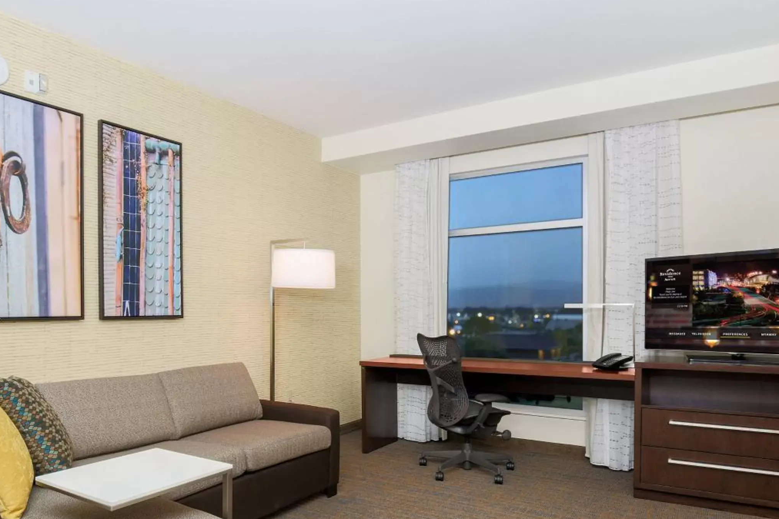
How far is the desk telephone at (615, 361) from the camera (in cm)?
417.6
